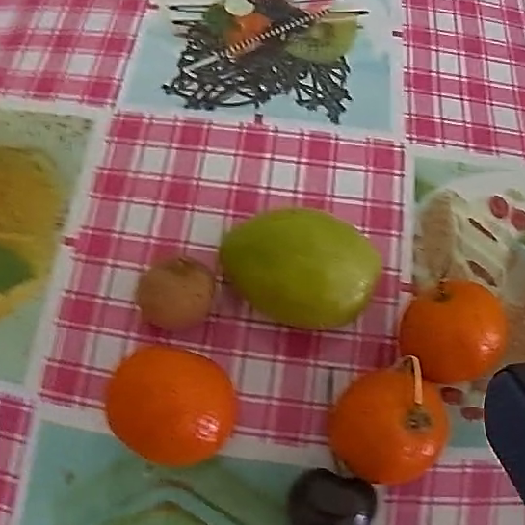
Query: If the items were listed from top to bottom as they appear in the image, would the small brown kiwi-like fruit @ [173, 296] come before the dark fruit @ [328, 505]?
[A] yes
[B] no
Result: A
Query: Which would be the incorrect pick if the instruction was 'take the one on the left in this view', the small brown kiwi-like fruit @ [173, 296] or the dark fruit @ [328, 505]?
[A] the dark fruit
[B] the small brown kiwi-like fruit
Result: A
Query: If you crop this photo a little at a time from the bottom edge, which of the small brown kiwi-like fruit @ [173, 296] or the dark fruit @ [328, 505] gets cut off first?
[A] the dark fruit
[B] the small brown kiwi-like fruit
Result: A
